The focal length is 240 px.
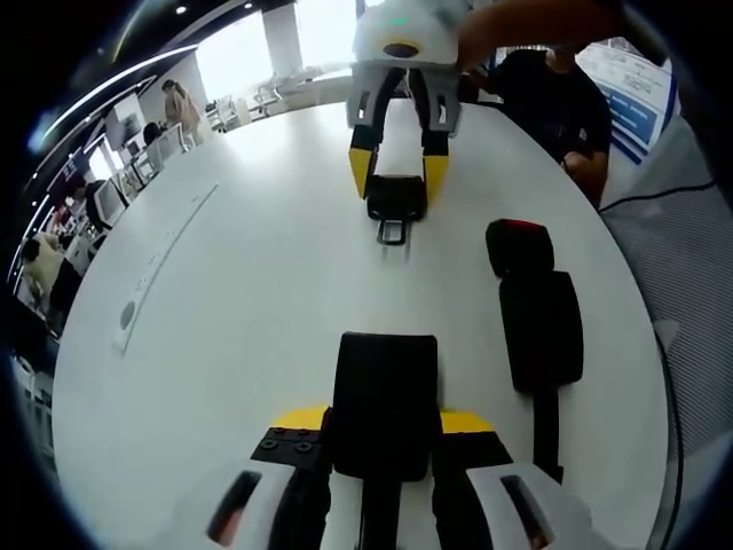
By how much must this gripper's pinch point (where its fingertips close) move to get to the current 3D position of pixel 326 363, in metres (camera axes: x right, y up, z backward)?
(-0.034, 0.017, -0.022)

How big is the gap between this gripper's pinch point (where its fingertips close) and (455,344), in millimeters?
56

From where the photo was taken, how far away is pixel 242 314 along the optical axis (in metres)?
0.159

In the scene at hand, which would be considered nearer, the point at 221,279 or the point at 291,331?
the point at 291,331

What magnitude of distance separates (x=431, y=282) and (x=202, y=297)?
0.624 ft

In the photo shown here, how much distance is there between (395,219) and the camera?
19.4 cm

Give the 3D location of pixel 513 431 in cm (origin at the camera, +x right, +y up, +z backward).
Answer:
(7.7, -7.9, -10.7)

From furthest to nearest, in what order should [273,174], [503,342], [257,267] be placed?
[273,174], [257,267], [503,342]

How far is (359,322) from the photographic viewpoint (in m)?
0.151

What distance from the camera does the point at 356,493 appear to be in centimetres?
9.6

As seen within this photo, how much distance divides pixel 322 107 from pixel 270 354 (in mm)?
628

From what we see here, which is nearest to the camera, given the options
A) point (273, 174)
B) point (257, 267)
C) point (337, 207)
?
point (257, 267)

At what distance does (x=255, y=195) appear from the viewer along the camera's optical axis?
247mm

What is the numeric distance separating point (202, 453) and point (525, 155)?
500mm

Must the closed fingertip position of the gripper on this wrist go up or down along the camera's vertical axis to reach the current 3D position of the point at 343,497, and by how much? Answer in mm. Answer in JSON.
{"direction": "down", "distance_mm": 51}

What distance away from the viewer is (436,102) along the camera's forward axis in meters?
0.148

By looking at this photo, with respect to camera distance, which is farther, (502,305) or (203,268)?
(203,268)

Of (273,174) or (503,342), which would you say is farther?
(273,174)

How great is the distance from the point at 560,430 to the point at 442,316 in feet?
0.367

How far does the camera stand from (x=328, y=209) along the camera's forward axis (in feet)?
0.706

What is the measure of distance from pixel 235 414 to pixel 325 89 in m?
2.212

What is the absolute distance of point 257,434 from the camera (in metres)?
0.113

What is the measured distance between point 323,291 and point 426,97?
17.8 centimetres

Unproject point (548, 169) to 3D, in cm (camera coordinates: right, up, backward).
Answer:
(25.1, 18.5, -26.0)

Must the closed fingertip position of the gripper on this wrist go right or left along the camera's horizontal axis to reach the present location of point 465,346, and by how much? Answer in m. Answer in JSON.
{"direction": "right", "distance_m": 0.049}

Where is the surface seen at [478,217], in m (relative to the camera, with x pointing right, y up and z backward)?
(0.090, 0.069, -0.200)

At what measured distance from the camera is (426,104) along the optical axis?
15.2 cm
